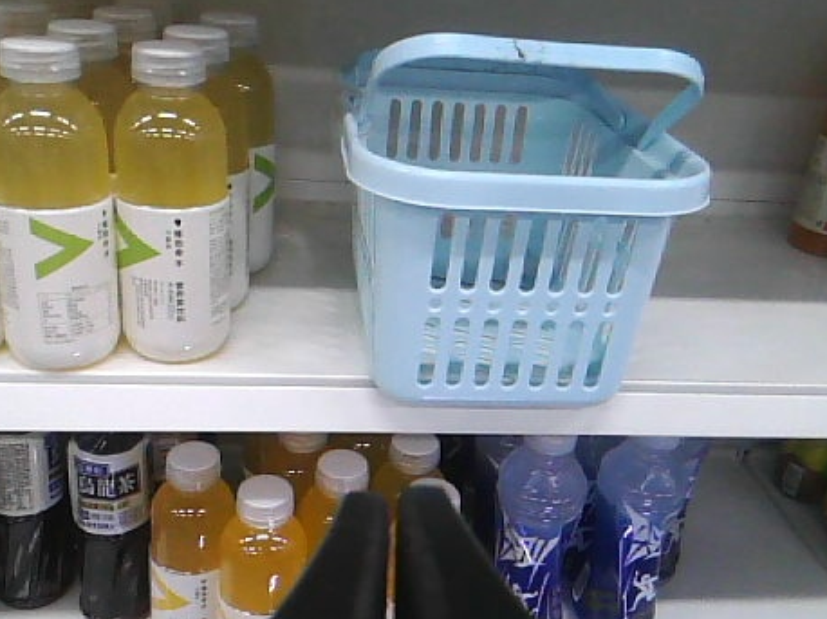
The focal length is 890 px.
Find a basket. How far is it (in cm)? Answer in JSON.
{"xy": [502, 322], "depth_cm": 49.7}
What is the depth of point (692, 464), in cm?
72.7
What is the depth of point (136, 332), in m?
0.54
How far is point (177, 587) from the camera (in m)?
0.67
